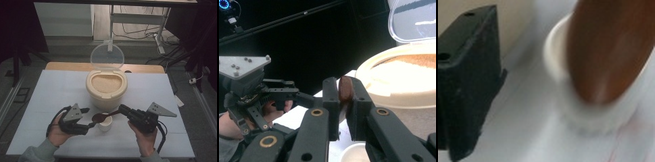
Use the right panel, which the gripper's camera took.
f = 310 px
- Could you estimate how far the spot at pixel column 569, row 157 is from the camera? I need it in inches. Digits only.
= 8.9
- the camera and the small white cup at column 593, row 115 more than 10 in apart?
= nope
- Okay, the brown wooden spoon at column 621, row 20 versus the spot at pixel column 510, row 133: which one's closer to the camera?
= brown wooden spoon at column 621, row 20
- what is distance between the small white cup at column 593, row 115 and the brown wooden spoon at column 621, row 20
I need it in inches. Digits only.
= 2.8
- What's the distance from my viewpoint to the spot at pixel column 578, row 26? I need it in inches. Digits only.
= 6.3
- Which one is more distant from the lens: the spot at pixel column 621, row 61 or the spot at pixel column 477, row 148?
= spot at pixel column 477, row 148
